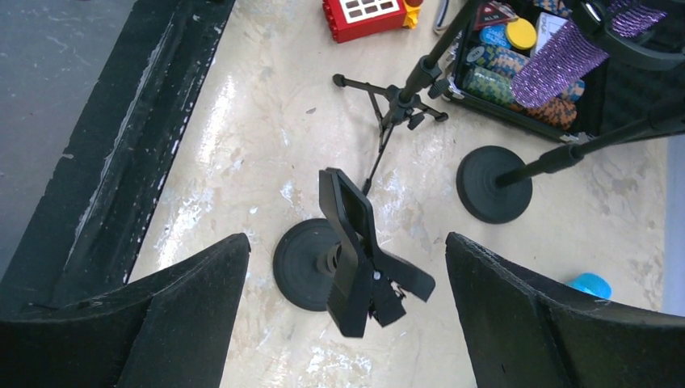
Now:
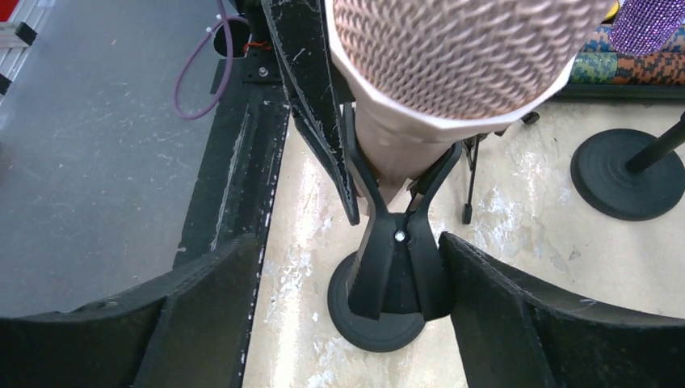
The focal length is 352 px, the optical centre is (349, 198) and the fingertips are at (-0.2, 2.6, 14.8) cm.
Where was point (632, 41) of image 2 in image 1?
[524, 95]
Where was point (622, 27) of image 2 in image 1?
[521, 80]
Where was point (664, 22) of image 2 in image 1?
[547, 91]
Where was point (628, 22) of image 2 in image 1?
[526, 79]
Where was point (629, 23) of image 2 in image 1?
[527, 80]
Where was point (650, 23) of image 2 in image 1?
[538, 87]
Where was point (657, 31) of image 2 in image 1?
[542, 94]
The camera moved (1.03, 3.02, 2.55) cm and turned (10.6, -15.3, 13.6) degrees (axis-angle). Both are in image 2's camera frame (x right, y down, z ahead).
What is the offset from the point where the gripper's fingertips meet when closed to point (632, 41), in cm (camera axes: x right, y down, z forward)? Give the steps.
Same point in image 1: (524, 95)
Lens distortion: small
With the camera's turn undone = (524, 95) rotated by (-10.6, 15.3, -13.6) degrees = (620, 96)
Disparity in y = 96 - 41 = 55 px
Pixels from centre = 96 - 198 = -102 px
Depth = (focal length * move down - pixels from centre * move ahead) / disparity = (352 * 3.02 - (-102) * 2.55) / 55 = (1063.04 - (-260.1)) / 55 = 1323.14 / 55 = 24.1 cm
Right of the camera ~ 19.8 cm
Down from the camera ~ -10.9 cm
From the fingertips = (right, down, depth) - fingertips = (19.8, -10.9, 24.1) - (-0.2, 2.6, 14.8) = (20.0, -13.5, 9.3) cm
Between the fingers? no
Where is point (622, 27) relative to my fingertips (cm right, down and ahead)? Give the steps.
Same point in image 1: (521, 80)
Lens distortion: small
With the camera's turn undone = (521, 80) rotated by (-10.6, 15.3, -13.6) degrees = (610, 82)
Disparity in y = 82 - 27 = 55 px
Pixels from centre = 82 - 198 = -116 px
Depth = (focal length * move down - pixels from centre * move ahead) / disparity = (352 * 3.02 - (-116) * 2.55) / 55 = (1063.04 - (-295.8)) / 55 = 1358.84 / 55 = 24.7 cm
Right of the camera ~ 19.5 cm
Down from the camera ~ -12.2 cm
From the fingertips = (right, down, depth) - fingertips = (19.5, -12.2, 24.7) - (-0.2, 2.6, 14.8) = (19.7, -14.8, 9.9) cm
Between the fingers? no
